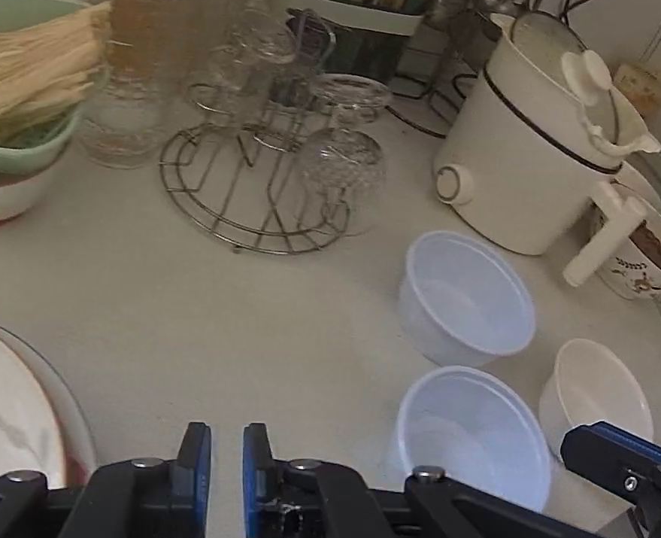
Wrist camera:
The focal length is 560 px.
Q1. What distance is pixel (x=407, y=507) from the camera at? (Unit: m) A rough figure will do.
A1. Maybe 0.09 m.

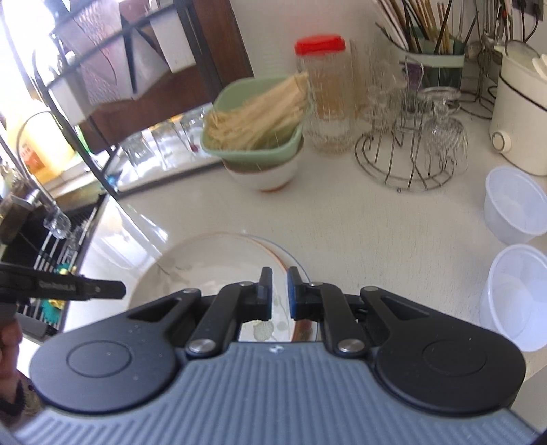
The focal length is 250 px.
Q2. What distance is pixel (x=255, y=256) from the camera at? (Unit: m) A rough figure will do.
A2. Maybe 0.26 m.

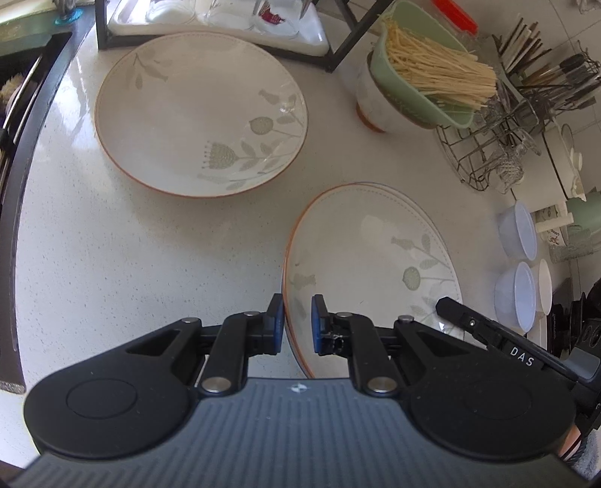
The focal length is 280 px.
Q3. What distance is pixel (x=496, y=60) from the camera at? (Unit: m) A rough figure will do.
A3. Maybe 0.36 m.

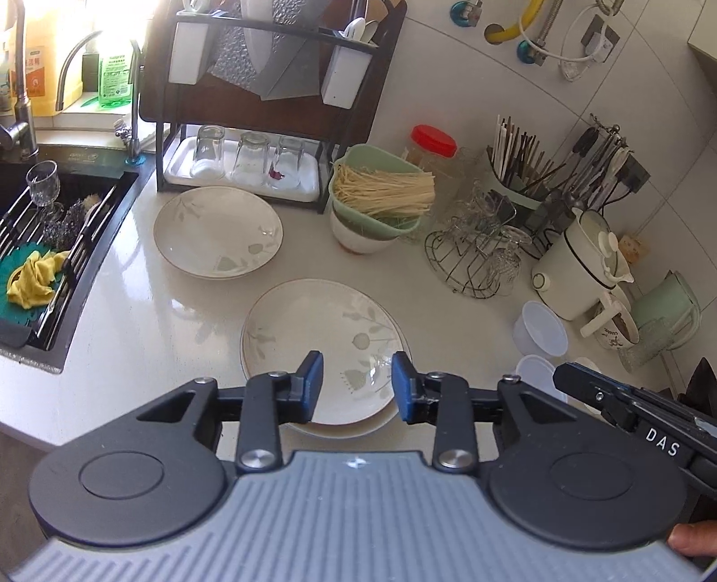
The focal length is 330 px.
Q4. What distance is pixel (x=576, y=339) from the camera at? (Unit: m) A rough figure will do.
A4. Maybe 0.63 m.

